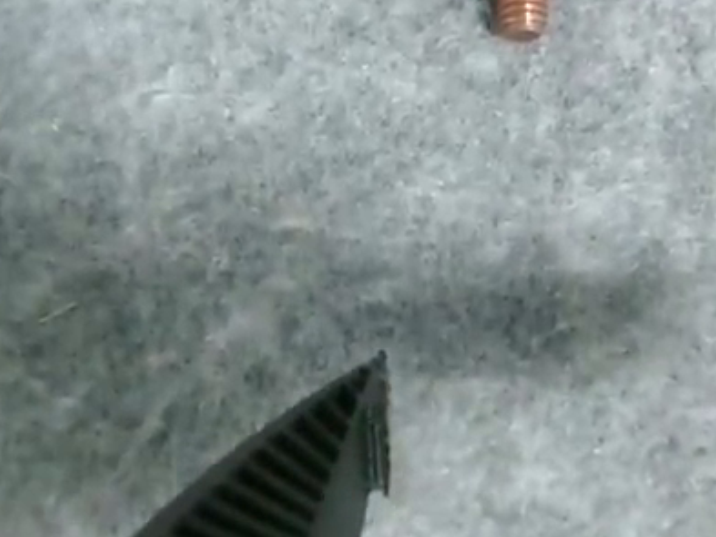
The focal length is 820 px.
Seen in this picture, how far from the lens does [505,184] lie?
14.7 centimetres

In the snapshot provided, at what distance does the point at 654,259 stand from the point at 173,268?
8.6 cm

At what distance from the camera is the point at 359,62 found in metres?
0.150

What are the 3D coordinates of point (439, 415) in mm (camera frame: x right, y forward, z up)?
(14, 144, -26)

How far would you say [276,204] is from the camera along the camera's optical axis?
14.8 cm

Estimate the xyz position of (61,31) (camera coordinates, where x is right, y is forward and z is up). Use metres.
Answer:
(-0.052, 0.151, 0.042)

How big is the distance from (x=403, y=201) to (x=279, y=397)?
41 millimetres

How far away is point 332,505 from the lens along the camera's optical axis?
4.13 inches

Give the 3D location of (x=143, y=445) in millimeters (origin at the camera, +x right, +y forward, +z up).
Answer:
(-36, 144, -30)

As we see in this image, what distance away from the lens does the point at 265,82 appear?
15.0 cm

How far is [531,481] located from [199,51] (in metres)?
0.096

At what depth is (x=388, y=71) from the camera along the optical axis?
0.149 meters

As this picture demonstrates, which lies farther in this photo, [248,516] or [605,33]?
[605,33]

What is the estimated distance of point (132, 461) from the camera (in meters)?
0.144

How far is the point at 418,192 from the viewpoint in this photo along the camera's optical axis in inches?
5.80

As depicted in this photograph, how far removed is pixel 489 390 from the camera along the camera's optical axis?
14.4 centimetres

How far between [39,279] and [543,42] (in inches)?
3.88

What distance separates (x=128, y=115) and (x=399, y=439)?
74 mm

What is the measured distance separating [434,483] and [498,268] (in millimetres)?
39

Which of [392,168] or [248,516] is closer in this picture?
[248,516]
